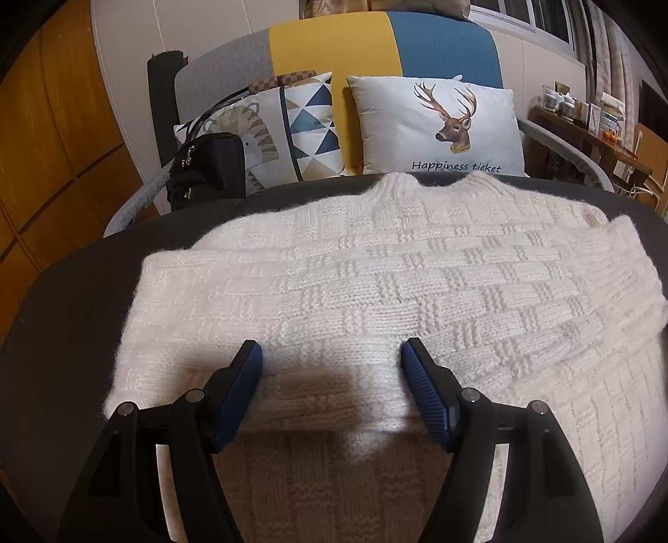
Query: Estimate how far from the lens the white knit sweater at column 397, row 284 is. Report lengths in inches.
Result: About 5.0 inches
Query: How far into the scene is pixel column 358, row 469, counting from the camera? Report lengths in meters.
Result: About 0.082 meters
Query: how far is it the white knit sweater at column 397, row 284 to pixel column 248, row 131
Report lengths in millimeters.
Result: About 645 millimeters
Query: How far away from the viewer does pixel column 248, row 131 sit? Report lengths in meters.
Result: About 0.576 meters
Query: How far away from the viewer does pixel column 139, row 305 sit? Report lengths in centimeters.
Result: About 14.4 centimeters
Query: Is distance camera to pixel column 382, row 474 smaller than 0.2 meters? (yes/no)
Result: Yes
